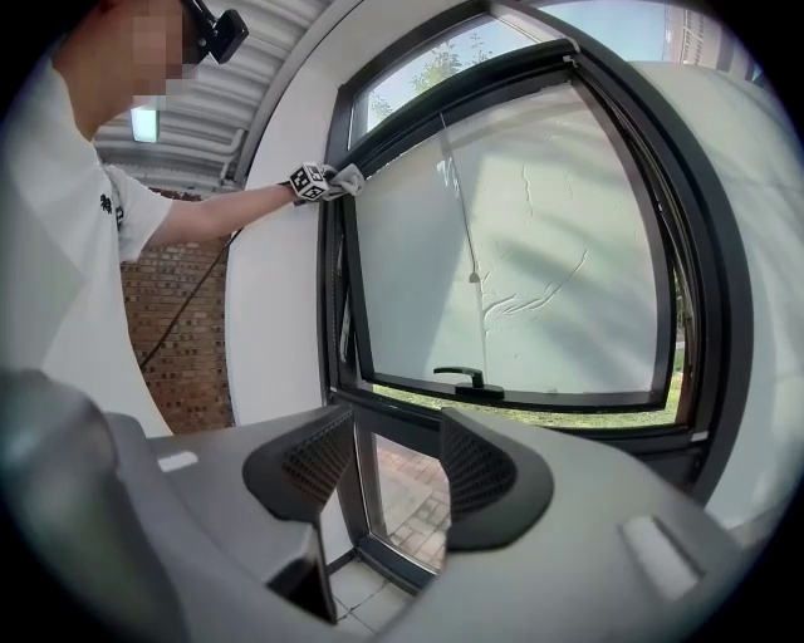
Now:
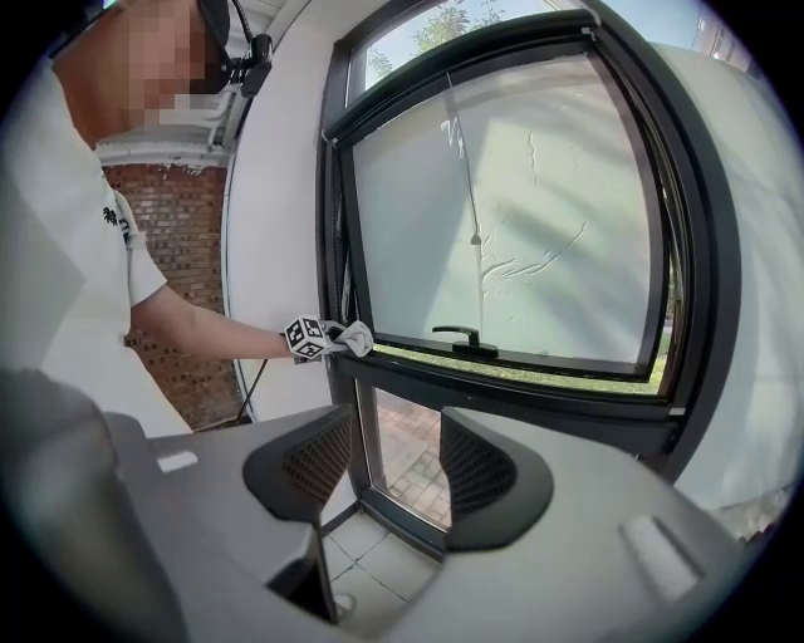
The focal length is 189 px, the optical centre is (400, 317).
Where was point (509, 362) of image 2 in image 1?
[516, 403]
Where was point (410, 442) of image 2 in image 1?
[413, 487]
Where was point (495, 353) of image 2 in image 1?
[501, 394]
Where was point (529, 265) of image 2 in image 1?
[531, 300]
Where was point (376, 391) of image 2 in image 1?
[375, 436]
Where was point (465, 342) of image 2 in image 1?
[468, 383]
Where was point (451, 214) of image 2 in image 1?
[449, 252]
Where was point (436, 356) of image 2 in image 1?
[438, 398]
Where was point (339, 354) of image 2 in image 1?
[337, 395]
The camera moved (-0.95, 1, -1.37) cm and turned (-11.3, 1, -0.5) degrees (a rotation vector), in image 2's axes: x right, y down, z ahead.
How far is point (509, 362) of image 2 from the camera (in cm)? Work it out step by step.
Match in image 1: (516, 403)
Lens distortion: too large to triangulate
Depth by eye ≈ 37.1 cm
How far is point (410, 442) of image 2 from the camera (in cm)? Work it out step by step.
Match in image 1: (413, 487)
Lens distortion: too large to triangulate
Depth by eye ≈ 131.5 cm
